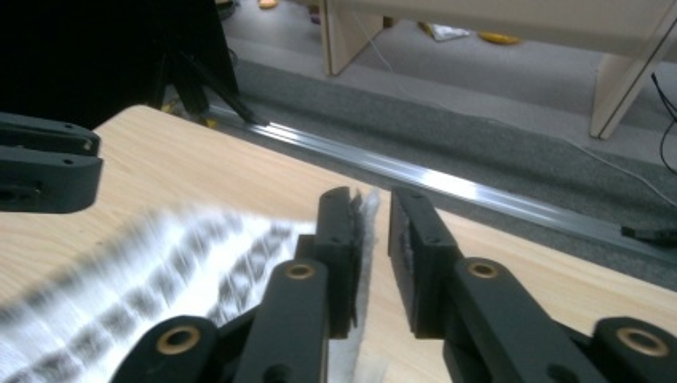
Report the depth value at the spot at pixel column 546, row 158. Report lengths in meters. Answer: About 1.26 metres
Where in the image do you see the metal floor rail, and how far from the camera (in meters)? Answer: column 479, row 187, 1.16 metres
